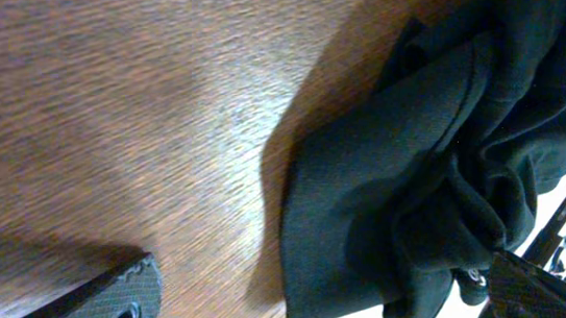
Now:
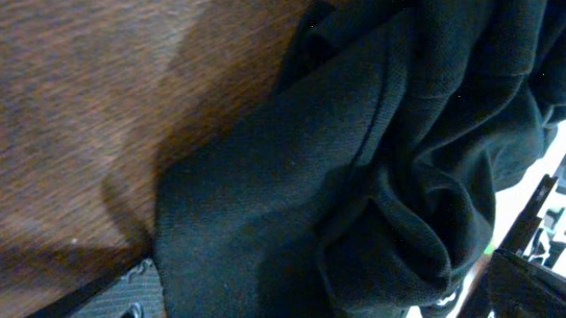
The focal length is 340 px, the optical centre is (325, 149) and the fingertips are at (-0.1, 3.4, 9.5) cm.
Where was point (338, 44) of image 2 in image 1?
[432, 53]
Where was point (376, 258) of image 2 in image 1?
[447, 225]
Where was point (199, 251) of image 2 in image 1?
[313, 209]
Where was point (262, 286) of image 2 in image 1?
[347, 247]
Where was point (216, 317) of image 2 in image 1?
[312, 269]
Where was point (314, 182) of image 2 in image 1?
[405, 160]
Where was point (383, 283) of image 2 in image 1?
[452, 245]
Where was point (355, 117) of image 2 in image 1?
[445, 110]
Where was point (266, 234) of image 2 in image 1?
[362, 199]
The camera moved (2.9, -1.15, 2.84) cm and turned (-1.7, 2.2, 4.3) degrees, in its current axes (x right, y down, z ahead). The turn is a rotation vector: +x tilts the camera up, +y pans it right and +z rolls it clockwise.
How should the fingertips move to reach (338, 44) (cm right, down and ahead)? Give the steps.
Match in image 1: (432, 53)
Lens distortion: small
Corrected for the turn = (432, 53) rotated by (1.7, -2.2, -4.3) degrees = (411, 36)
Shift in x = 411 - 338 = 73 px
Pixels from centre = 411 - 325 = 86 px
Depth = (focal length * move right - pixels from centre * move ahead) / shift = (340 * 2.9 - 86 * 2.84) / 73 = (986 - 244.24) / 73 = 741.76 / 73 = 10.2 cm
Right of the camera = (x - centre x) * depth / focal length = (338 - 325) * 10.2 / 340 = 0.4 cm
Down from the camera = (y - centre y) * depth / focal length = (44 - 149) * 10.2 / 340 = -3.1 cm
Offset = (right, down, depth) - fingertips = (0.4, -3.1, 10.2) - (-0.1, 3.4, 9.5) = (0.5, -6.5, 0.7) cm
Would the fingertips close on that exact spot? no
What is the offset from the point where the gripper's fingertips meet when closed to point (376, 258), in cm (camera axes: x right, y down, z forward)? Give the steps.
Match in image 1: (447, 225)
Lens distortion: small
Corrected for the turn = (447, 225) rotated by (1.7, -2.2, -4.3) degrees = (437, 205)
Shift in x = 437 - 376 = 61 px
Pixels from centre = 437 - 325 = 112 px
Depth = (focal length * move right - pixels from centre * move ahead) / shift = (340 * 2.9 - 112 * 2.84) / 61 = (986 - 318.08) / 61 = 667.92 / 61 = 10.9 cm
Right of the camera = (x - centre x) * depth / focal length = (376 - 325) * 10.9 / 340 = 1.6 cm
Down from the camera = (y - centre y) * depth / focal length = (258 - 149) * 10.9 / 340 = 3.5 cm
Offset = (right, down, depth) - fingertips = (1.6, 3.5, 10.9) - (-0.1, 3.4, 9.5) = (1.7, 0.1, 1.4) cm
Would the fingertips close on that exact spot? maybe
